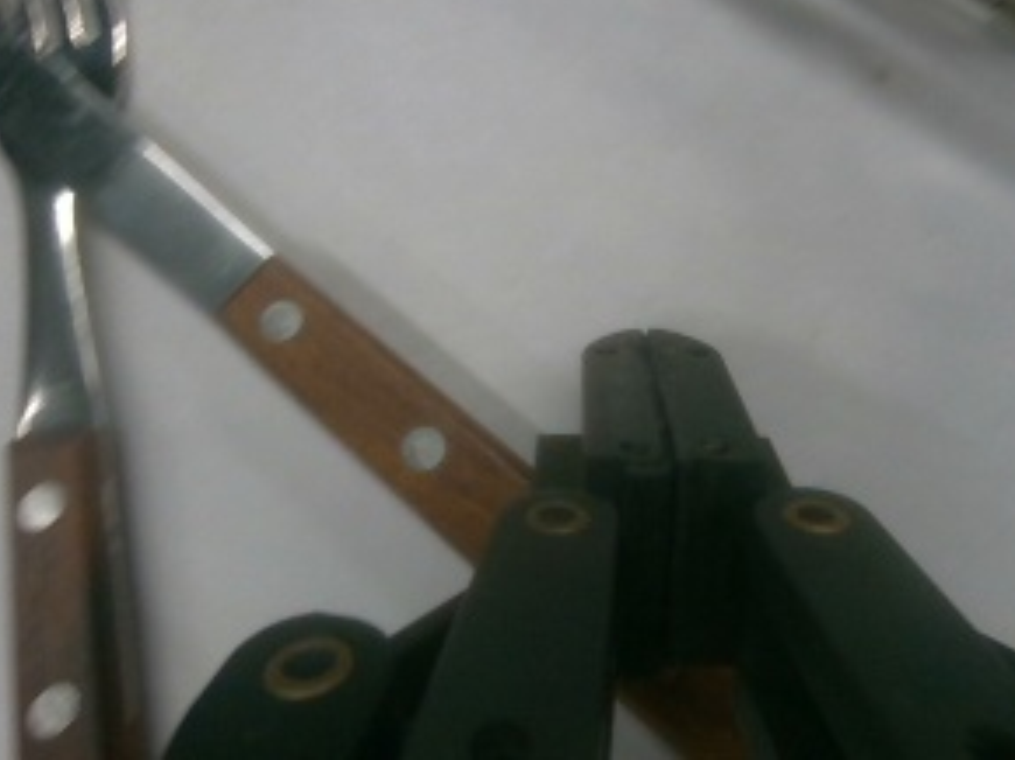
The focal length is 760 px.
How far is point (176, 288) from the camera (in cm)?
11.8
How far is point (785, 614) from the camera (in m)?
0.062
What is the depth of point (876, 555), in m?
0.064
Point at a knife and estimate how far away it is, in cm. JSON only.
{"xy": [446, 464], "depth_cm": 8.8}
